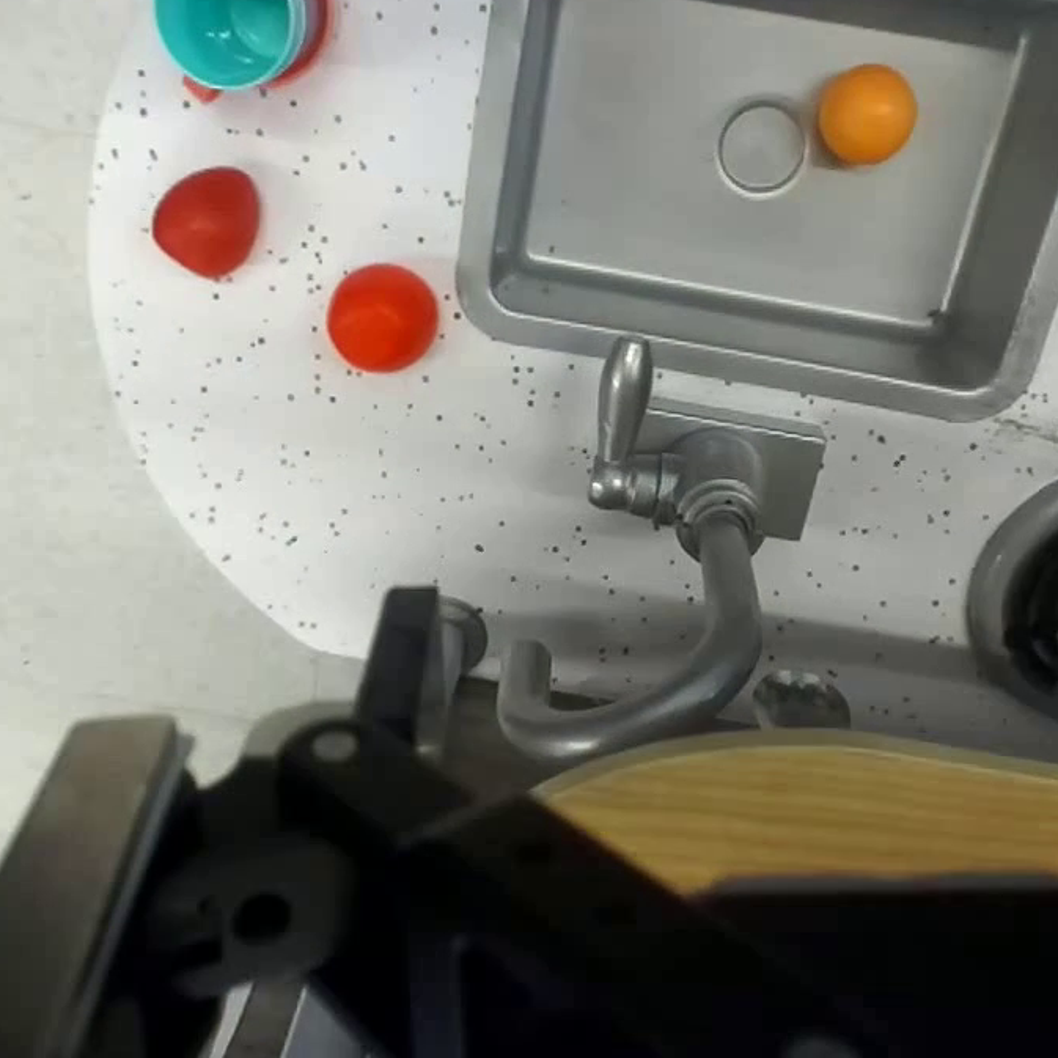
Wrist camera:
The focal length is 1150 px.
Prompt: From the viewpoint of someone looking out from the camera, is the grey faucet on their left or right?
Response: Right.

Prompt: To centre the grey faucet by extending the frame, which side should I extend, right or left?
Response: Right.

